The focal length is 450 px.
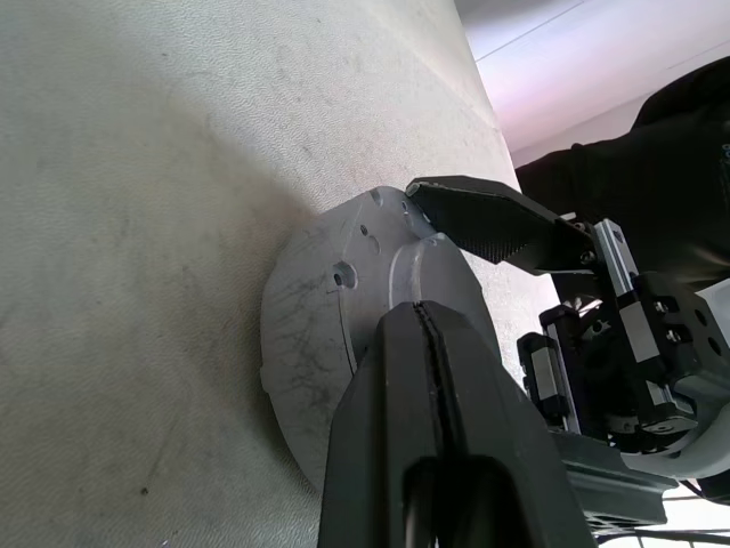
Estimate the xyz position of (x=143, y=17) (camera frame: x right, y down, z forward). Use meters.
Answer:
(-0.058, -0.068, 0.118)

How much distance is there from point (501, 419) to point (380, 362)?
20 mm

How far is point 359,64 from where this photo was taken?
0.742 feet

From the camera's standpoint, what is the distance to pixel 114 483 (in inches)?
3.09

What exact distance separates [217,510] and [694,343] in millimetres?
128

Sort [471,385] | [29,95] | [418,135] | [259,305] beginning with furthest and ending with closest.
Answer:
1. [418,135]
2. [259,305]
3. [29,95]
4. [471,385]

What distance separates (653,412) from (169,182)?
13.8 cm

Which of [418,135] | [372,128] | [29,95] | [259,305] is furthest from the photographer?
[418,135]

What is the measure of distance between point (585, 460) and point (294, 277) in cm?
7.9

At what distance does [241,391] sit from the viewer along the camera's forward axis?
0.105 meters

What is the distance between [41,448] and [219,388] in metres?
0.035

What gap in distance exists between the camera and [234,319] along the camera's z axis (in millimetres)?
110

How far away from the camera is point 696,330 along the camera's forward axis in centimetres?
12.7

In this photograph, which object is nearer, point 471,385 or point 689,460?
point 471,385

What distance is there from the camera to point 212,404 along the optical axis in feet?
0.322

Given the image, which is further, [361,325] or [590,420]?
[590,420]

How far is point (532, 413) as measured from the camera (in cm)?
6.4

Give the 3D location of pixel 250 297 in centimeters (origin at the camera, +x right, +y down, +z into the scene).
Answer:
(-2.9, 0.6, 11.7)

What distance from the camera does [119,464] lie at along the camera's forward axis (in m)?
0.080

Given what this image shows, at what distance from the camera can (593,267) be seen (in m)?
0.153

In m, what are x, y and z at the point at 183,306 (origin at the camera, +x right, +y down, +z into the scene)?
(-0.040, 0.007, 0.100)

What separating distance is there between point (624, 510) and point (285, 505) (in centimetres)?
8.3

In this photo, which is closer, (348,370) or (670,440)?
(348,370)
